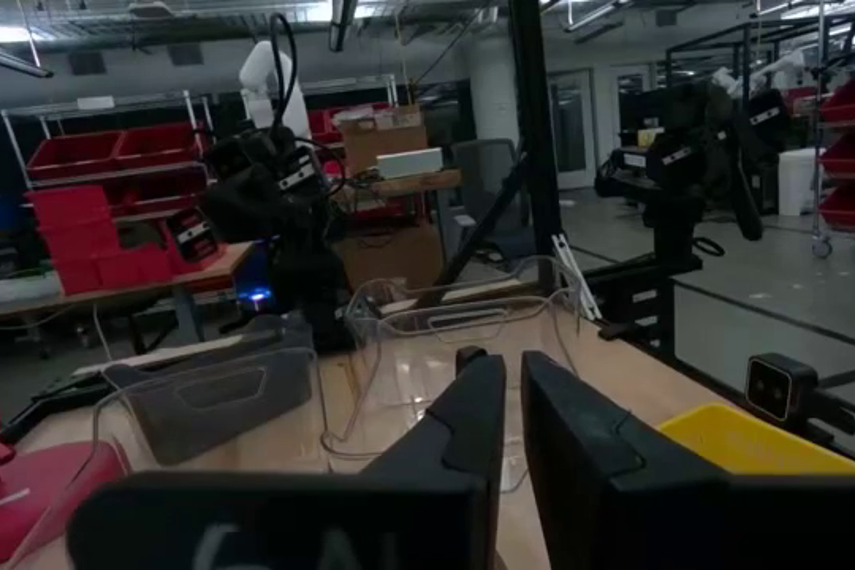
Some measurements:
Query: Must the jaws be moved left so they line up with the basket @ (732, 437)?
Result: Nope
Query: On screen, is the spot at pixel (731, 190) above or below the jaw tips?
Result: Above
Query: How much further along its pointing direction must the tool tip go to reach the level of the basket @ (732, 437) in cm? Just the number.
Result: 20.3
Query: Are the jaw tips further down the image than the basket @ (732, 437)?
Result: Nope
